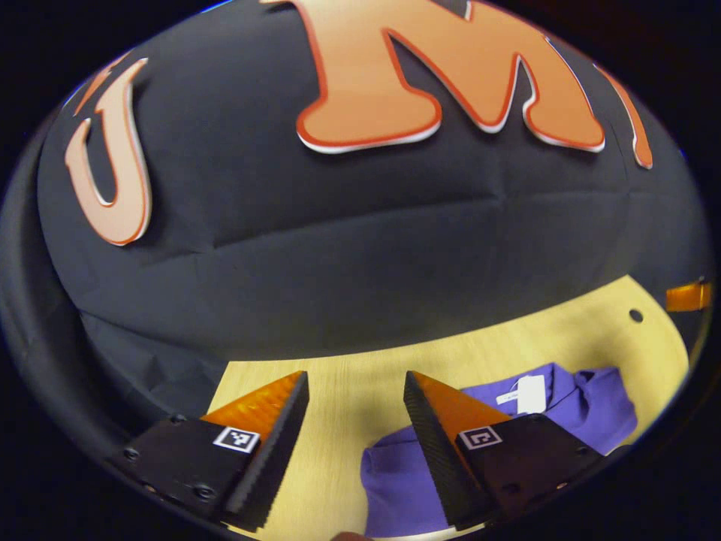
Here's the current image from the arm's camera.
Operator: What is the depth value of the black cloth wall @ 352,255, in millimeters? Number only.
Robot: 294
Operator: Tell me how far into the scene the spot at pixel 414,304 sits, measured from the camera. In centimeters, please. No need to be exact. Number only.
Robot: 38
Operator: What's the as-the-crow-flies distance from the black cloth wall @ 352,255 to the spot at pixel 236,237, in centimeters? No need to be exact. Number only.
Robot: 14
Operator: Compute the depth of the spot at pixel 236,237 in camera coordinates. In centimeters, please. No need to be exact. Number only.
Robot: 25
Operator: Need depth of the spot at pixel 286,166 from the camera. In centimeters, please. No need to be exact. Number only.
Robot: 21
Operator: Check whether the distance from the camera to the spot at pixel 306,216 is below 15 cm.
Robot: No.
